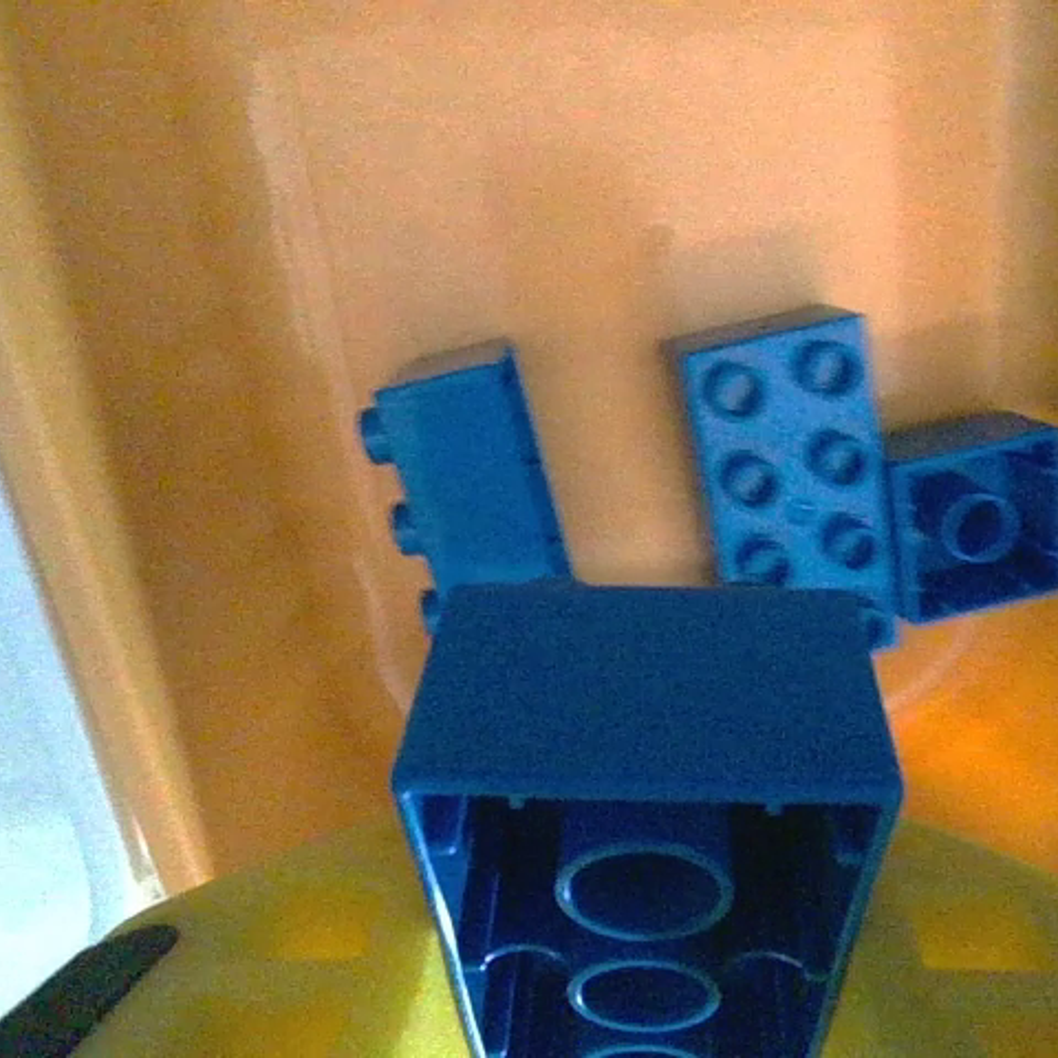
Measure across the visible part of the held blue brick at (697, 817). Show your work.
Actual span: about 3.2 cm
Endpoints: (404, 817), (895, 817)
Apparent span = 895 - 404 = 491 px
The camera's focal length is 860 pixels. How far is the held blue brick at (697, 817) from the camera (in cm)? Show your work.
Distance from the camera = focal length * actual span / apparent span = 860 * 3.2 / 491 = 5.6 cm
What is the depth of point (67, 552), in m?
0.096
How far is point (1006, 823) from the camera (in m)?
0.159
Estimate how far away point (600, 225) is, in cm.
15.1
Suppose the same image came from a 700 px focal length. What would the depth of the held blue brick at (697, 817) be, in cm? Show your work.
Distance from the camera = focal length * actual span / apparent span = 700 * 3.2 / 491 = 4.6 cm
